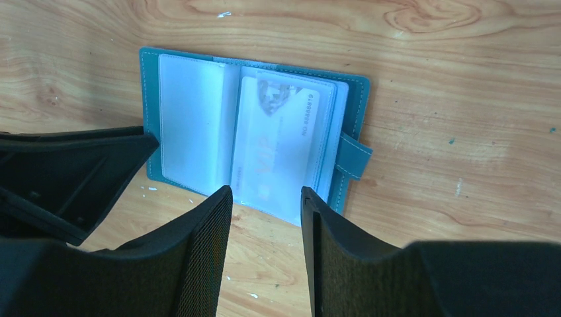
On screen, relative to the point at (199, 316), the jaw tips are higher.
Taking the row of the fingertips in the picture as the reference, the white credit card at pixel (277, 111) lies above it.
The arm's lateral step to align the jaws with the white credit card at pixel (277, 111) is 0.6 cm to the right.
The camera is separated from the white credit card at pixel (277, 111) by 17.6 cm.
